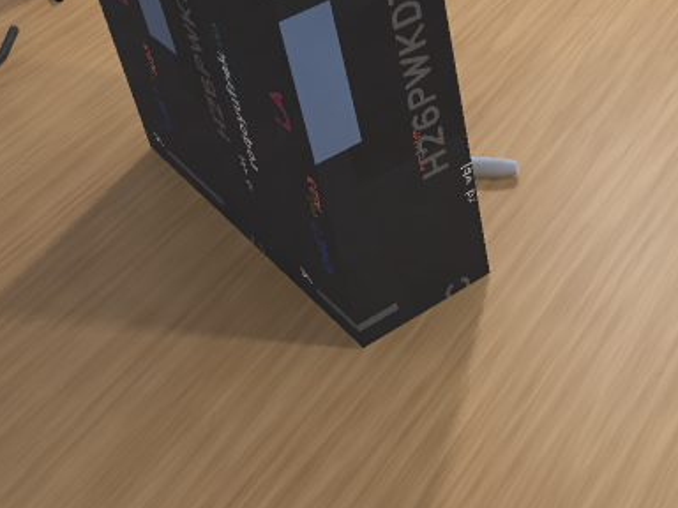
<question>How far is pixel (242, 52) from where the picture was taken?</question>
<answer>about 0.411 metres</answer>
<question>Kindly provide the distance between pixel (242, 52) and pixel (659, 357).</question>
<answer>about 0.179 metres</answer>
<question>Next, the distance between pixel (479, 263) and pixel (412, 78).</question>
<answer>about 0.092 metres</answer>
